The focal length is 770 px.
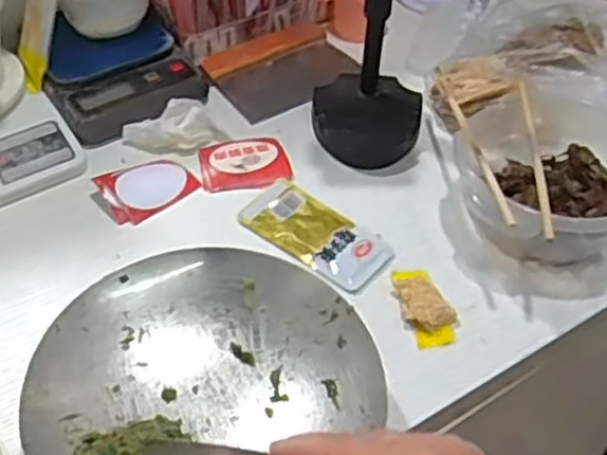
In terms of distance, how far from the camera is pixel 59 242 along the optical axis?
0.63 m

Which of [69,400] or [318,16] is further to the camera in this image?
[318,16]

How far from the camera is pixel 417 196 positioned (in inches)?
26.80

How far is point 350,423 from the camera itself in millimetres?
491

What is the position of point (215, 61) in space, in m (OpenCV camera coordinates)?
(-0.093, -0.174, 0.791)

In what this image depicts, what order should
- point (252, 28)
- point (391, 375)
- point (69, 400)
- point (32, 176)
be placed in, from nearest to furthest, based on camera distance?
point (69, 400)
point (391, 375)
point (32, 176)
point (252, 28)

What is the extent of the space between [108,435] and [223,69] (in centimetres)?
43.3

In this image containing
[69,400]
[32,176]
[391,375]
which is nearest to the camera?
[69,400]

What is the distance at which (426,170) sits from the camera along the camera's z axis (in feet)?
2.30

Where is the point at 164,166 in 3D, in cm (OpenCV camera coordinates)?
(-12.6, -5.5, 68.0)

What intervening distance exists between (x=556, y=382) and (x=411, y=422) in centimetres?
46.0

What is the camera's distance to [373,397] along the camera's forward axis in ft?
1.62

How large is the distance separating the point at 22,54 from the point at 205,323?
1.186 feet

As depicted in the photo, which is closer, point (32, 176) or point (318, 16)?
point (32, 176)

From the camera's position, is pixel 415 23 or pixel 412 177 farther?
pixel 415 23

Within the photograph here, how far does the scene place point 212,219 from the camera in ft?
2.12

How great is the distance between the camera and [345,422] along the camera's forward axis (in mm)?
492

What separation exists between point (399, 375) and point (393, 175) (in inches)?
8.32

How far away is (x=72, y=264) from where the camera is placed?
2.011 ft

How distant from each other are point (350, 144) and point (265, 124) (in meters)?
0.09

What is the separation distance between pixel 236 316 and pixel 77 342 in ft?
0.37

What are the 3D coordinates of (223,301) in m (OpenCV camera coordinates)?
(-0.059, 0.052, 0.559)

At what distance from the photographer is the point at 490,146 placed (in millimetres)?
724
